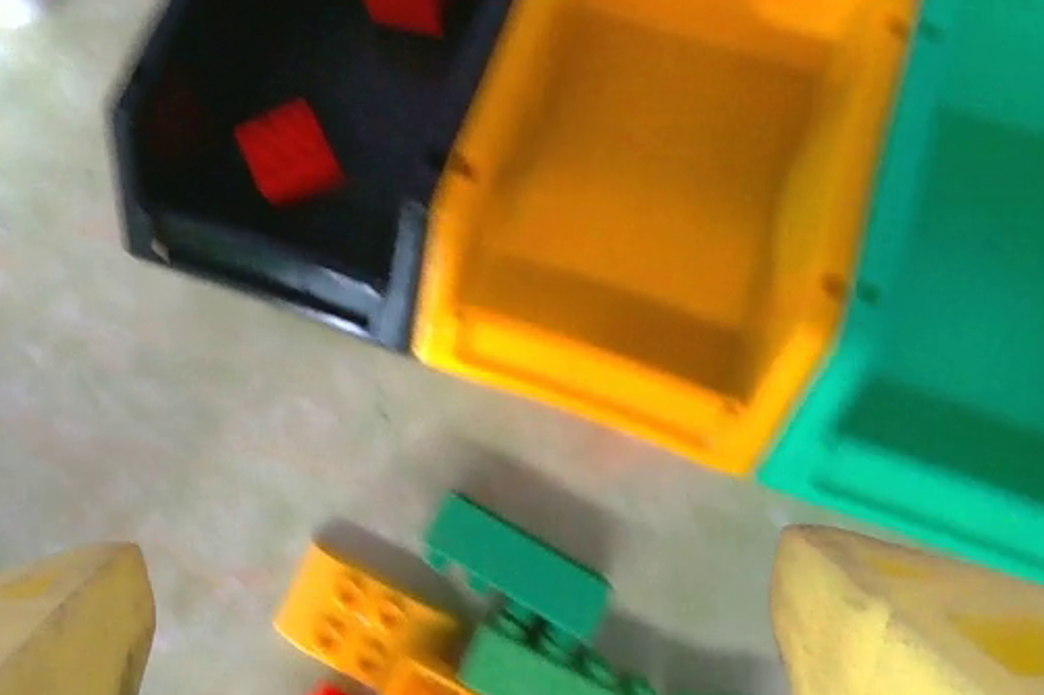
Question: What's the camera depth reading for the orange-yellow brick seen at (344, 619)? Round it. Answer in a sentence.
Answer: Its depth is about 28 cm.

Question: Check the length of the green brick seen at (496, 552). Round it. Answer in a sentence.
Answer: I'd say 6 cm.

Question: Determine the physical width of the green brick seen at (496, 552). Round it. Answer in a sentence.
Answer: It's about 2 cm across.

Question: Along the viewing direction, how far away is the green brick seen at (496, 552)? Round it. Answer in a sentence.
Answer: I'd say 27 cm.

